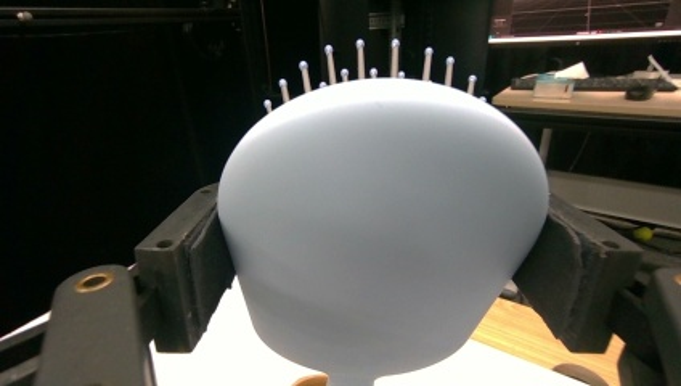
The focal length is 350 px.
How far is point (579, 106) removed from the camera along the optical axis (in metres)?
0.91

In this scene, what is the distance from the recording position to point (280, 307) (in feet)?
0.28

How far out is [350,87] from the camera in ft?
0.22

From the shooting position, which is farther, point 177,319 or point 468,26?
point 468,26

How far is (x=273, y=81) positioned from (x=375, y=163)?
1.47 m

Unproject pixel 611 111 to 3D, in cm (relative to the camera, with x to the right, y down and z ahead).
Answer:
(66.1, -19.7, 84.4)

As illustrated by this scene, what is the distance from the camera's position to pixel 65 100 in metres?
0.96

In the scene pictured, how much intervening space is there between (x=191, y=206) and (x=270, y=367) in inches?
11.78

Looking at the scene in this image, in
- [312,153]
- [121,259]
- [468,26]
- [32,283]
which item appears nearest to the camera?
[312,153]

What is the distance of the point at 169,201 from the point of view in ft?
4.26

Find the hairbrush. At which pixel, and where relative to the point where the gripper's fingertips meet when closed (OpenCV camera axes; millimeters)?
[378,234], offset (-1, 2, -39)

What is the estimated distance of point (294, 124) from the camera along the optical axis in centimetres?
6.7

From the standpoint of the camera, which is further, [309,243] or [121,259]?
[121,259]

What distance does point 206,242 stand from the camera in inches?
3.11

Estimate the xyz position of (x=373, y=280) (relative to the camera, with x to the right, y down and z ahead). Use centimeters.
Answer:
(0.8, 2.0, 7.9)

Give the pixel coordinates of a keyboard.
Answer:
(595,84)

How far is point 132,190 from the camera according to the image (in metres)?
1.17

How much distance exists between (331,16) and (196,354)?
1.31 metres

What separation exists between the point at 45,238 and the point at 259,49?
94.8cm
